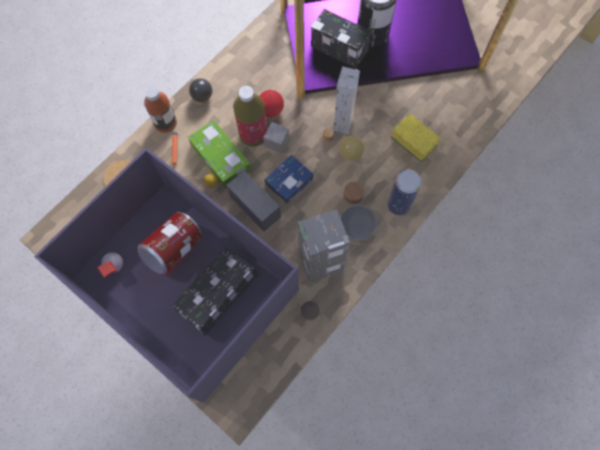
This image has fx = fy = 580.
Point column 41, row 163 is how far from the camera in m? Leave out the unit.
2.2
I want to know how far the sponge at column 415, row 137 is from the camera. Report lengths in m. Leave out the unit.
1.3
I want to know how far the cube at column 277, row 137 is from point column 581, row 143. Report lengths in m. Leave out the unit.
1.4
Could you tell me how far apart the bottle at column 159, row 110 and the sponge at column 415, row 137 really are in m? Leave out the unit.
0.6
How far does the cube at column 277, row 137 lie from the point of view of this shot in m? Leave out the unit.
1.3
Measure how much further back point column 89, row 409 is relative to point column 172, row 163. Report lengths in m. Leave out the unit.
0.5
